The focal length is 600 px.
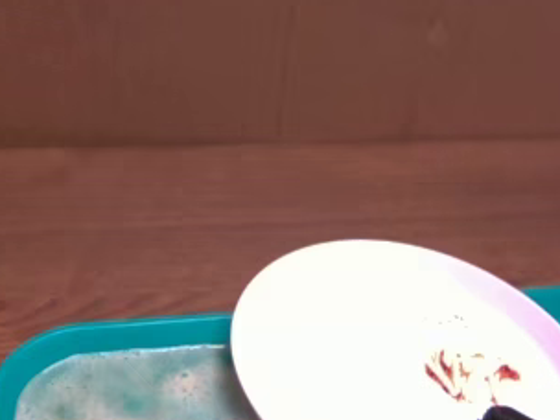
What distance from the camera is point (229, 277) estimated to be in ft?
1.389

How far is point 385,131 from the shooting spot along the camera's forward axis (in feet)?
2.199

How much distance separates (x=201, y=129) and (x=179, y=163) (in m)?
0.060

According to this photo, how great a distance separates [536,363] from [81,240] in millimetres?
311

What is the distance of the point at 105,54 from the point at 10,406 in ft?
1.235

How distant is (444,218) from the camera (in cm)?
53.2

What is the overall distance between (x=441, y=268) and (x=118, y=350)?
20.4 centimetres

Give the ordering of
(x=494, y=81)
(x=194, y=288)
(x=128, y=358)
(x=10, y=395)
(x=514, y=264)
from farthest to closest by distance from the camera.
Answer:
(x=494, y=81) > (x=514, y=264) > (x=194, y=288) > (x=128, y=358) > (x=10, y=395)

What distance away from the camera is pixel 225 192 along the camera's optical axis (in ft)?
1.762

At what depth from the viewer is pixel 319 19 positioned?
0.588 m

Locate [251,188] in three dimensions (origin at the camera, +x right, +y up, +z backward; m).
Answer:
(-0.028, 0.019, -0.545)

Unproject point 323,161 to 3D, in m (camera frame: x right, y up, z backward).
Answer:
(0.040, 0.049, -0.611)

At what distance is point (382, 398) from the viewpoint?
1.073ft

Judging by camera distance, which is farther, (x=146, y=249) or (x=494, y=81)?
(x=494, y=81)

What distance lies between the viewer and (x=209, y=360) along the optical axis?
0.336 m

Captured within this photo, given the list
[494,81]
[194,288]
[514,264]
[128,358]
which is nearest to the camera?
[128,358]

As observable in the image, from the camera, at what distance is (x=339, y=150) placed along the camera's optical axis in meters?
0.643

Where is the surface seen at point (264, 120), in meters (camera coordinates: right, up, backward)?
(-0.019, 0.093, -0.632)

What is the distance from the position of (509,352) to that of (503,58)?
1.298 ft

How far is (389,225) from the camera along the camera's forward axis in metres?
0.510

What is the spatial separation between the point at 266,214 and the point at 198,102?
0.548 feet

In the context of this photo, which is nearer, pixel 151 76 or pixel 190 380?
pixel 190 380

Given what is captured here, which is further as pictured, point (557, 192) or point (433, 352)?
point (557, 192)
